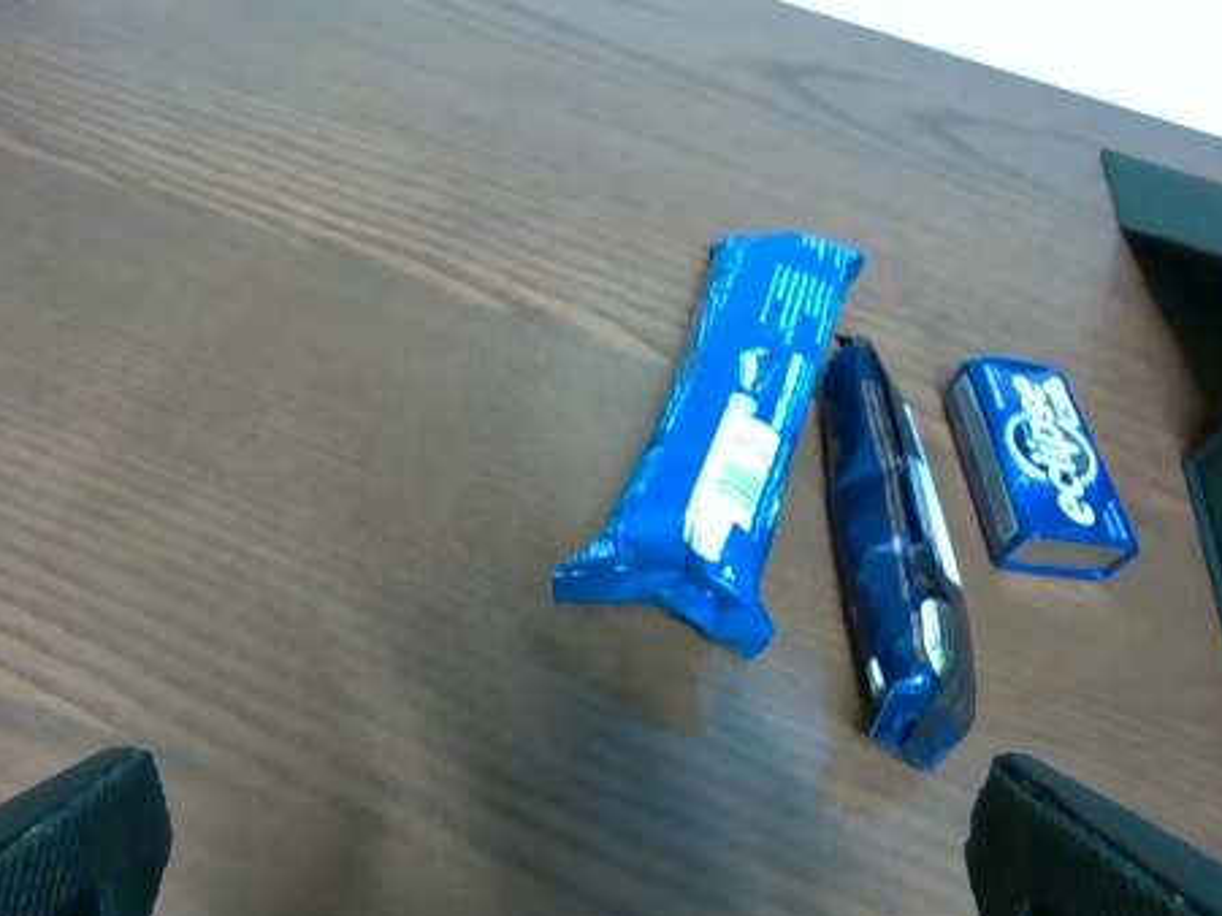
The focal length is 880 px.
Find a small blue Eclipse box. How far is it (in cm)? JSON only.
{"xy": [1058, 529], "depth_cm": 26.5}
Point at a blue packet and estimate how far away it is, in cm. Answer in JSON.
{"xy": [673, 556], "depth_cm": 21.7}
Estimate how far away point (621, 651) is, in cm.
23.9
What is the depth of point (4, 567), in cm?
22.4
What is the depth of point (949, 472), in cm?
30.3
